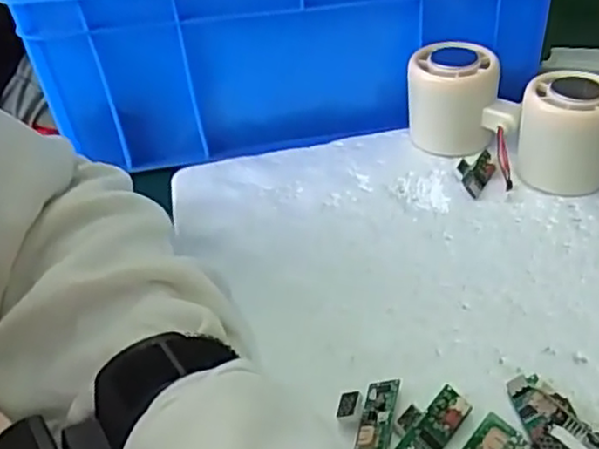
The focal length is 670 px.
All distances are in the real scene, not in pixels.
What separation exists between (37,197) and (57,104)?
157 millimetres

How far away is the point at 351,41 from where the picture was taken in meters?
0.422

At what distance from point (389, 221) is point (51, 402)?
20.2 centimetres

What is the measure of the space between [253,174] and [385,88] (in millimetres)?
105

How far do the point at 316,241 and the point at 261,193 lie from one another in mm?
60

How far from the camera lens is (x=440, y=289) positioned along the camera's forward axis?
33.0 cm

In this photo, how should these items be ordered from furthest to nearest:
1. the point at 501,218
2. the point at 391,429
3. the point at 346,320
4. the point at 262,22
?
the point at 262,22
the point at 501,218
the point at 346,320
the point at 391,429

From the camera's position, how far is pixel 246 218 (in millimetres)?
405

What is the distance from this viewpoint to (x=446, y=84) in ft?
1.303

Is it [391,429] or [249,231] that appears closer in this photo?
[391,429]

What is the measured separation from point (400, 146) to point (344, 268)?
122 millimetres

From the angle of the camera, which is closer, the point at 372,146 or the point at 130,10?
the point at 130,10

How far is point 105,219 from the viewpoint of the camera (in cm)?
30.0

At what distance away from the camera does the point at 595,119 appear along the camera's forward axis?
0.346 meters

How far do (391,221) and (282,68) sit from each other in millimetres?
132

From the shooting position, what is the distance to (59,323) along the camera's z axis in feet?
0.881

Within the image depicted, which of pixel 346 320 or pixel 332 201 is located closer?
pixel 346 320

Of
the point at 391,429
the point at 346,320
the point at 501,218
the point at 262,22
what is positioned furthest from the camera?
the point at 262,22

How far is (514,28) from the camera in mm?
432

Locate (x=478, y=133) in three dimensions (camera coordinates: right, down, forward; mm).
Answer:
(113, -57, 417)

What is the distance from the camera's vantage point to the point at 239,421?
19.1 cm

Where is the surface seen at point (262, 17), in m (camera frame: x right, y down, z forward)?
(-0.021, -0.123, 0.409)

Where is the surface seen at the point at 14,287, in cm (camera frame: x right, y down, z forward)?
(-11.3, 2.5, 28.4)
